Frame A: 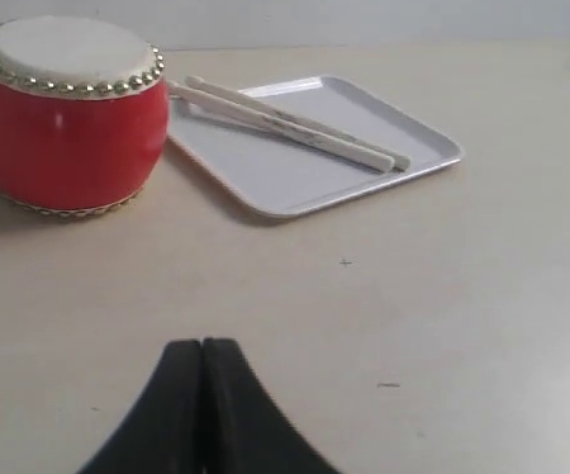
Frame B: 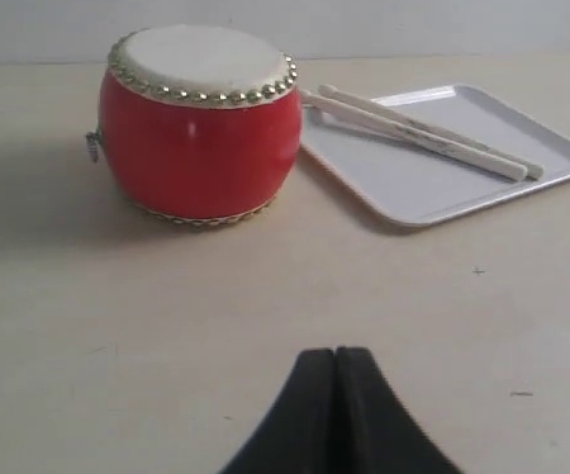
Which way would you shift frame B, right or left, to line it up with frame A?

left

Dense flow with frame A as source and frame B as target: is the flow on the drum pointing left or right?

right

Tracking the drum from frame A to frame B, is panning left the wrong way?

yes

